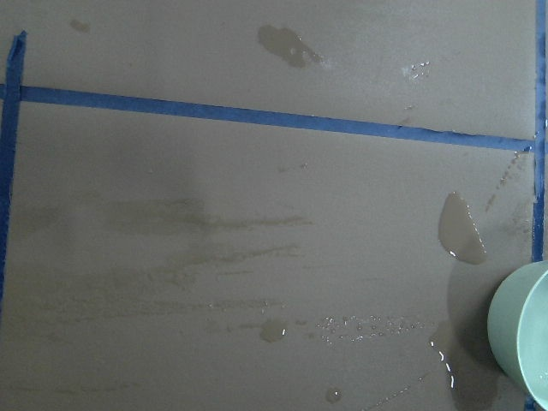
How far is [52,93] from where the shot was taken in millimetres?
260

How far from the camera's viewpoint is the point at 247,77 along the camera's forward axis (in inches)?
11.20

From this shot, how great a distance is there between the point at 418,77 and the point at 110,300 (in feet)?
0.909

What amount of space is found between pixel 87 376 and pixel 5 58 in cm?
21.2

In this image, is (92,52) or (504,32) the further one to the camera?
(504,32)

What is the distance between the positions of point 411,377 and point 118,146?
269 mm

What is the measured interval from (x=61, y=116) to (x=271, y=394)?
0.236 metres

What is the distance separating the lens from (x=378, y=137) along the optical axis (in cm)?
30.2

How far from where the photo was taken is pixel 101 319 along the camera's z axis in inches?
10.27

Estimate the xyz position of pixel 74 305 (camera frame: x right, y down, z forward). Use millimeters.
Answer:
(-129, 63, 258)

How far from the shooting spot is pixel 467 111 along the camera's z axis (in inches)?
12.44

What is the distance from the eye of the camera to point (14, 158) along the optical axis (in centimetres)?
25.5

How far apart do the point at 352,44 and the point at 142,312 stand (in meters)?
0.245

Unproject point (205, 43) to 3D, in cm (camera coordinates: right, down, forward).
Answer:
(-4.9, -11.6, 28.0)

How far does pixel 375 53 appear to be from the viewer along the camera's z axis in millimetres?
303

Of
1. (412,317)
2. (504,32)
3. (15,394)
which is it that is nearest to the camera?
(15,394)

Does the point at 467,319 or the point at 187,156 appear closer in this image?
the point at 187,156

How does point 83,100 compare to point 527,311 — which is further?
point 527,311

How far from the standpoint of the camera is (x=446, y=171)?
31.1cm

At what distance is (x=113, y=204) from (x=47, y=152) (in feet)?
0.173

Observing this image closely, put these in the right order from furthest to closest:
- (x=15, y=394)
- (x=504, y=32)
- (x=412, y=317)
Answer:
(x=504, y=32)
(x=412, y=317)
(x=15, y=394)

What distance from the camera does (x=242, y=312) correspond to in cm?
27.8

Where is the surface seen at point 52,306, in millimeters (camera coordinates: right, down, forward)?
(-143, 63, 256)
